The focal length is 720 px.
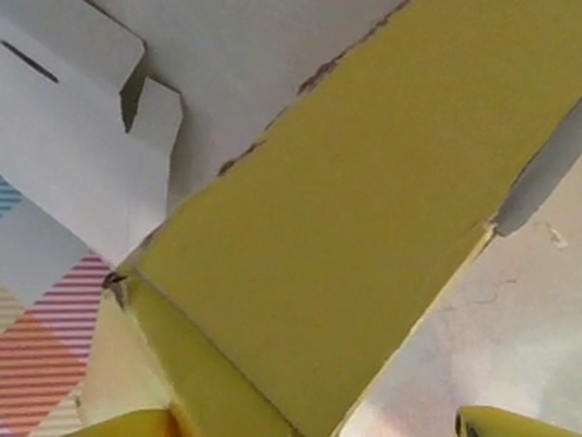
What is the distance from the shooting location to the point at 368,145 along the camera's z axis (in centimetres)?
9.5

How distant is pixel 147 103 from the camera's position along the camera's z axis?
0.35 meters

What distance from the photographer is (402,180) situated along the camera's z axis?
0.10 meters

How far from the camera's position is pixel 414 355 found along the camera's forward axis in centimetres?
37.9

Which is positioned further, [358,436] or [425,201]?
[358,436]

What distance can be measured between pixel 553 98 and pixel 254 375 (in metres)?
0.06

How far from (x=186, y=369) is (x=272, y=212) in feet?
0.07

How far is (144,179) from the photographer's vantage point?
1.300 feet

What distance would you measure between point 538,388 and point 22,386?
0.54 meters

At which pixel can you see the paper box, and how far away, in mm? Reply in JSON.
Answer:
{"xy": [406, 188], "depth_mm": 95}

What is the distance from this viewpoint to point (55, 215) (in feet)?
1.82

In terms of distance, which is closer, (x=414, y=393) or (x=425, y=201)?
(x=425, y=201)

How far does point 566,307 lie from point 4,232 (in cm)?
61.1

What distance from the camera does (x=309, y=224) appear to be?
3.53 inches

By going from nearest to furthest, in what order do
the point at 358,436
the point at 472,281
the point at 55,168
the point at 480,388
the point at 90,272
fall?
the point at 472,281 < the point at 480,388 < the point at 55,168 < the point at 358,436 < the point at 90,272

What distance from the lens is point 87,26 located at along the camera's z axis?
1.099 ft

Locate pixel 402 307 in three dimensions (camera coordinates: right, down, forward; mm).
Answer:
(14, 11, 90)

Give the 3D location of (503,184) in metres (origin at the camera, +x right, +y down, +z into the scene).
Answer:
(0.030, -0.005, 0.099)
